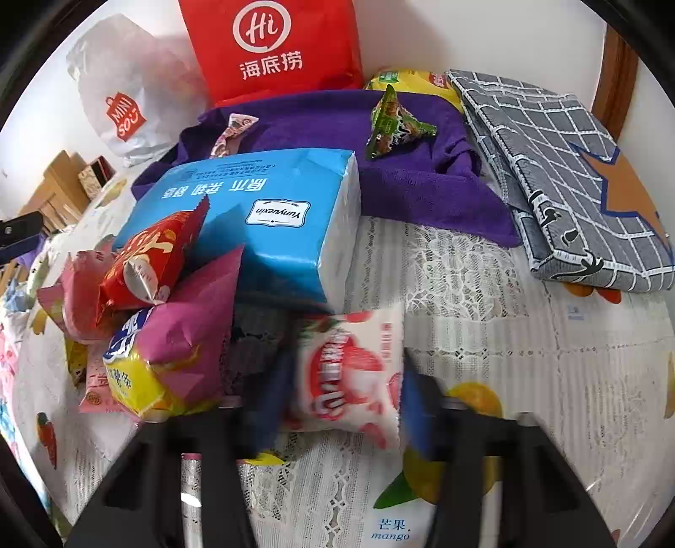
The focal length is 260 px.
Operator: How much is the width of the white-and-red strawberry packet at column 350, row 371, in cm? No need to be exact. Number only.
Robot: 4
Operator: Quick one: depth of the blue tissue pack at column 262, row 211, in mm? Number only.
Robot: 108
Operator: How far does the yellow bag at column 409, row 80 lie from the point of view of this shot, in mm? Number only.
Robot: 262
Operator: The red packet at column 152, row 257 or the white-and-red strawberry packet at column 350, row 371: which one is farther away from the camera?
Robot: white-and-red strawberry packet
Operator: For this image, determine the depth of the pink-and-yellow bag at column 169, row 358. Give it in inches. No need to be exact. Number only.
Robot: 3
